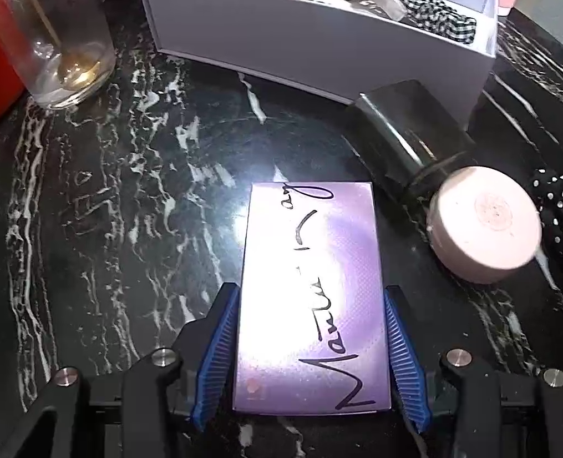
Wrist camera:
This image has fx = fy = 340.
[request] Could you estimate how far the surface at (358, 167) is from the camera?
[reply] The range from the camera to the surface at (358, 167) is 159 mm.
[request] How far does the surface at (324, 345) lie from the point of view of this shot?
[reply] The depth of the surface at (324, 345) is 104 mm.
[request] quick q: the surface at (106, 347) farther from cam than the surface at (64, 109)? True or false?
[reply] false
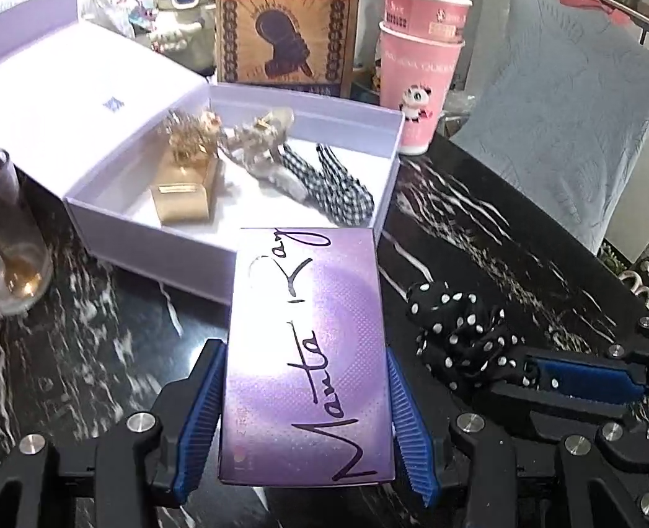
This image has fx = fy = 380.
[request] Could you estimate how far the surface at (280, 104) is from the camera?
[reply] The range from the camera to the surface at (280, 104) is 373 mm.
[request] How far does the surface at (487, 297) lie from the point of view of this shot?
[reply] The depth of the surface at (487, 297) is 274 mm.
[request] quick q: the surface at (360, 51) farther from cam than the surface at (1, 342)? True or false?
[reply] true
